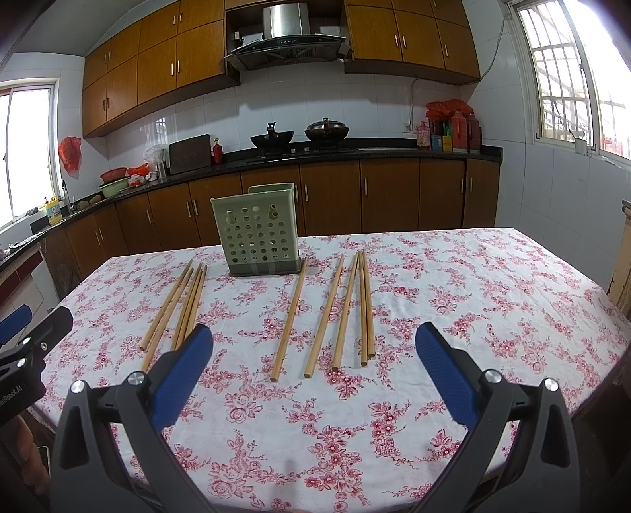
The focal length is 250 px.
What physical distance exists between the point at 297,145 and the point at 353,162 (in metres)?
0.65

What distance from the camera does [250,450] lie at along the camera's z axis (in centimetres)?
15.1

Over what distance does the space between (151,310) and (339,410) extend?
334 millimetres

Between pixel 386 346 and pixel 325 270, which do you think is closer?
pixel 386 346

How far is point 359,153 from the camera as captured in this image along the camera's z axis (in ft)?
4.68

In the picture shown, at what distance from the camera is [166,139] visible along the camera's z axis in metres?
1.80

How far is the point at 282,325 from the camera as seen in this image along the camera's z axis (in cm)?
30.0

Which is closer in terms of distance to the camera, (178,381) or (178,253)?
(178,381)

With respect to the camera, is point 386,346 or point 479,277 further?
point 479,277

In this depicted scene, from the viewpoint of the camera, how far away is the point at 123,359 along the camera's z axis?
0.23 m

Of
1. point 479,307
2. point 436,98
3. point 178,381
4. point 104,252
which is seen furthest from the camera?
point 436,98

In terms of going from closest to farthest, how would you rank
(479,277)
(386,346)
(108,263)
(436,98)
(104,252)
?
1. (386,346)
2. (479,277)
3. (108,263)
4. (104,252)
5. (436,98)

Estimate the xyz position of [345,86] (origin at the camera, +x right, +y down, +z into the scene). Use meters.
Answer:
(0.254, -1.437, 1.697)

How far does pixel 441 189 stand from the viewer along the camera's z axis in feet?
5.00

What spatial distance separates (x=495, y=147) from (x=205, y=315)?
2.16 m

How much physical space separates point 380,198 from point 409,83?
4.050 ft

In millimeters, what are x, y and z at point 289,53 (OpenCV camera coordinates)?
(-197, -1519, 1350)

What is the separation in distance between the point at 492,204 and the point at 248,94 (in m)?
2.22

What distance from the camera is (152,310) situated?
0.34 metres

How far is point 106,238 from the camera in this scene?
1.37 m

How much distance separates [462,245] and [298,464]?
512mm

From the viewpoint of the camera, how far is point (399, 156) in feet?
4.71

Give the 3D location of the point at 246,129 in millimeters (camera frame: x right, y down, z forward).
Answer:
(-584, -1079, 1831)
